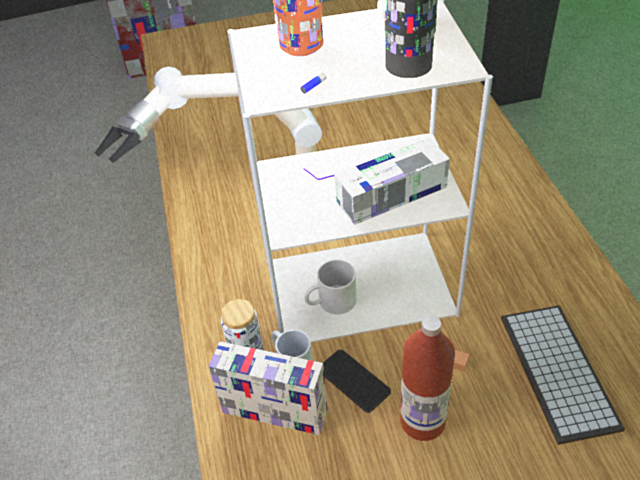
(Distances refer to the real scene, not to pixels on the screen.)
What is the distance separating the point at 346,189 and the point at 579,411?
61.3cm

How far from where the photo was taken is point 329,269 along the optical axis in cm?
158.2

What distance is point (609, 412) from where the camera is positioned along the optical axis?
1361 millimetres

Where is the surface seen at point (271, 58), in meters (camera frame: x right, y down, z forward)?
(-0.080, -0.301, 1.192)

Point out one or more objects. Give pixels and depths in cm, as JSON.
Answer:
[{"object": "box", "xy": [270, 387], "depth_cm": 130.0}, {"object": "jar", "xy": [241, 324], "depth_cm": 138.7}]

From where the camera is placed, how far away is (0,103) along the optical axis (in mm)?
3412

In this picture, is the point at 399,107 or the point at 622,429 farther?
the point at 399,107

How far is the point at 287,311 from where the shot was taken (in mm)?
1587

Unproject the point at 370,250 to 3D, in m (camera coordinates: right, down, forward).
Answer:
(0.119, 0.025, 1.698)

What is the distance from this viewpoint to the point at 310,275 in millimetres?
1655

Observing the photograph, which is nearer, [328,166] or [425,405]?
[425,405]

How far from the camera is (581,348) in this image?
146.6 cm

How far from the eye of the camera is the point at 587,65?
3344mm

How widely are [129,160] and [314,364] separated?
2.017 m

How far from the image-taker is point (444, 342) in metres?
1.189

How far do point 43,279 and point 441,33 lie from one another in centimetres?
191.9

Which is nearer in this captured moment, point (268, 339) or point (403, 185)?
point (403, 185)

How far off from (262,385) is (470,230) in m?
0.484
